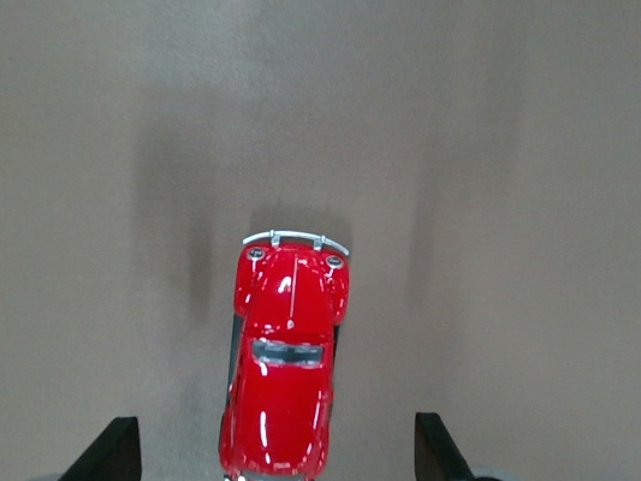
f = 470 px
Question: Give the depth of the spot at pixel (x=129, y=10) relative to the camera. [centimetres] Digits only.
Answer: 18.1

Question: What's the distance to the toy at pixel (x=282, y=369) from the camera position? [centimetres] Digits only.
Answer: 17.1

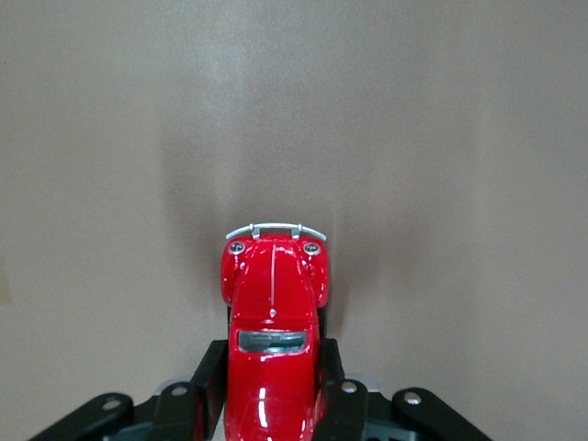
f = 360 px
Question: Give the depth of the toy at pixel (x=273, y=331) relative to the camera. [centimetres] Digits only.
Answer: 13.4

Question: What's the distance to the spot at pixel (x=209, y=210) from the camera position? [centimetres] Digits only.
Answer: 16.1

